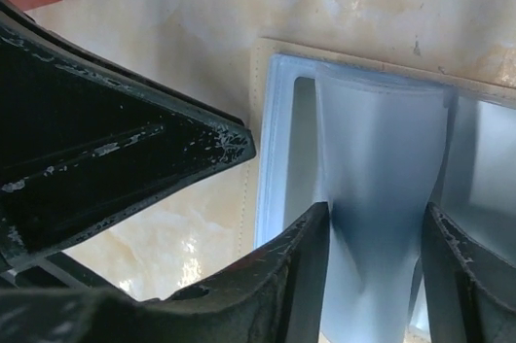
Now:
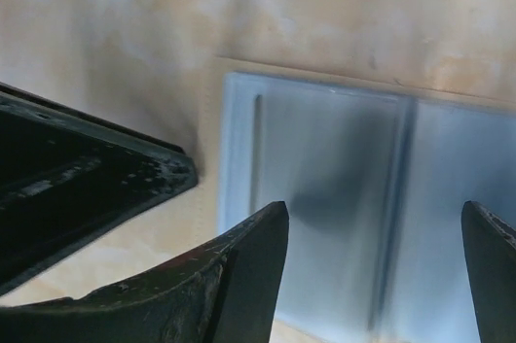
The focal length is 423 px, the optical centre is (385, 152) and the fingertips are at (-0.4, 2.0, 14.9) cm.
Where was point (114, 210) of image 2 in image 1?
[174, 175]
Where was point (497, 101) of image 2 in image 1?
out of view
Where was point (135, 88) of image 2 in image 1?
[195, 64]
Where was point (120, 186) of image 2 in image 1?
[181, 152]
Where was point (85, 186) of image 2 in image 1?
[149, 150]
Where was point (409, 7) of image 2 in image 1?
out of view
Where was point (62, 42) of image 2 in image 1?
[134, 18]
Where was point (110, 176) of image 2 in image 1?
[173, 142]
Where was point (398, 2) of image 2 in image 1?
out of view
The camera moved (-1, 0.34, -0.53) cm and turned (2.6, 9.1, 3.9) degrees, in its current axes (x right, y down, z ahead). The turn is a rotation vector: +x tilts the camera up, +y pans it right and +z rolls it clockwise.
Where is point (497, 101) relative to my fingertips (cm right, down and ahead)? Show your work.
Match in image 1: out of view, so can't triangulate
Depth by eye ≈ 14.7 cm
Right of the camera = (x − centre x) × depth ÷ focal length = (497 − 385) × 14.7 ÷ 423 = 3.9 cm
Down from the camera = (y − centre y) × depth ÷ focal length = (101 − 152) × 14.7 ÷ 423 = -1.8 cm
Offset = (right, down, depth) − fingertips = (3.9, -1.8, 14.7) − (-0.4, 2.0, 14.9) = (4.3, -3.8, -0.2) cm
Between the fingers? no
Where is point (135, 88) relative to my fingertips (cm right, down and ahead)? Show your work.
Match in image 1: (195, 64)
Lens distortion: small
With the camera's turn undone = (195, 64) rotated by (-2.6, -9.1, -3.9) degrees = (104, 93)
Parallax in x = 104 − 135 = -31 px
Pixels from centre = 104 − 385 = -281 px
Depth = (focal length × move right − pixels from centre × move ahead) ÷ parallax = (423 × (-1) − (-281) × (-0.53)) ÷ (-31) = (-423 − 148.93) ÷ (-31) = -571.93 ÷ (-31) = 18.4 cm
Right of the camera ≈ -11.0 cm
Down from the camera ≈ -2.8 cm
Offset = (right, down, depth) − fingertips = (-11.0, -2.8, 18.4) − (-0.4, 2.0, 14.9) = (-10.6, -4.8, 3.5) cm
Between the fingers? no
